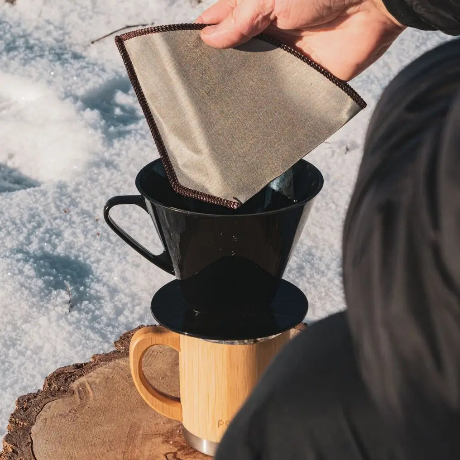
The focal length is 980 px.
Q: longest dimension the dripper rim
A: 116 millimeters
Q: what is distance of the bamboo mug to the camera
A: 680 millimeters
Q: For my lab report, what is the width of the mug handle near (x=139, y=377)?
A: 38 millimeters
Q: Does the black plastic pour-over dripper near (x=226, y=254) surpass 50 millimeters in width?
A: Yes
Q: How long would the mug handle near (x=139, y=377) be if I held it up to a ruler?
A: 63 millimeters
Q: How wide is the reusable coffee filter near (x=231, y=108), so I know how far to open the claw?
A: 140 millimeters
